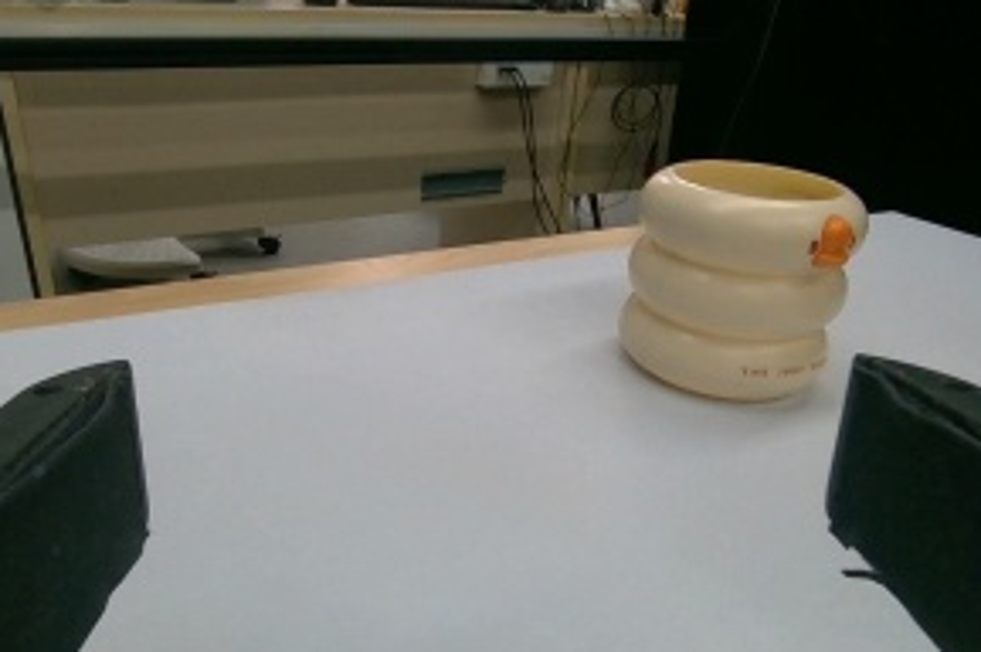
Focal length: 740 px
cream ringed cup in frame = yes
